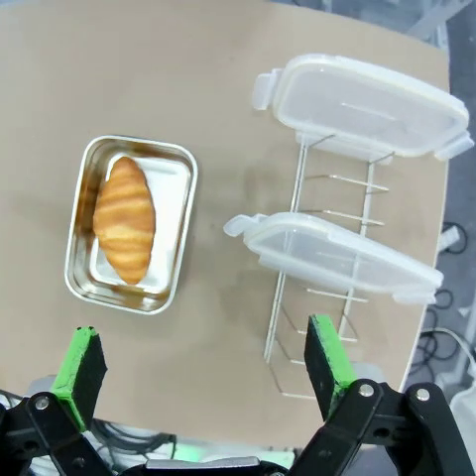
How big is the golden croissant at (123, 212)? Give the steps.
True size ≈ 14.1 cm
Opposite edges: (123, 157), (123, 280)
Apparent size = 280 - 157 = 123 px
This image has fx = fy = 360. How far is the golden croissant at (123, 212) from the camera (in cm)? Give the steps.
Distance = focal length · true size / apparent size = 360 · 14.1 / 123 = 41.3 cm
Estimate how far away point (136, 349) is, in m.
0.452
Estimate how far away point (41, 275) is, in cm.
44.9
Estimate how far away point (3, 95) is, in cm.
42.4
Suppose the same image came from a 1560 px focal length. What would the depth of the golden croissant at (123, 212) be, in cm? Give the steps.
Distance = focal length · true size / apparent size = 1560 · 14.1 / 123 = 178.8 cm
